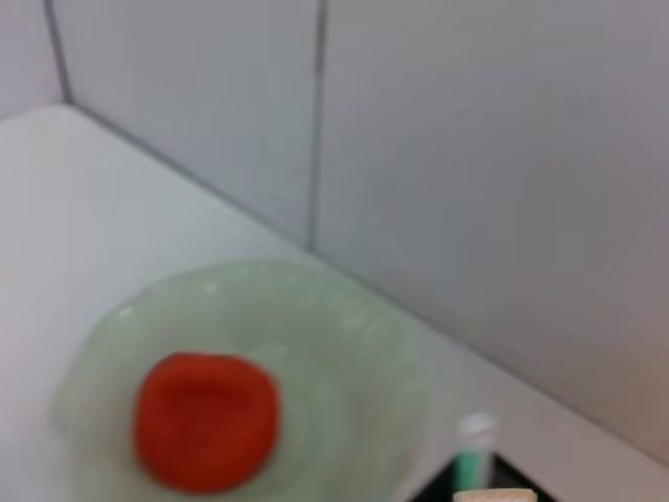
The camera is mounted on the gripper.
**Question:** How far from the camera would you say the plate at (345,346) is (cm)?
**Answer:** 44.8 centimeters.

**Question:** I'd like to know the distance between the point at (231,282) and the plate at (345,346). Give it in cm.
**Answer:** 9.2 centimeters.

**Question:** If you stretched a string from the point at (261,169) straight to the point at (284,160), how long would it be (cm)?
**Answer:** 3.7 centimeters.

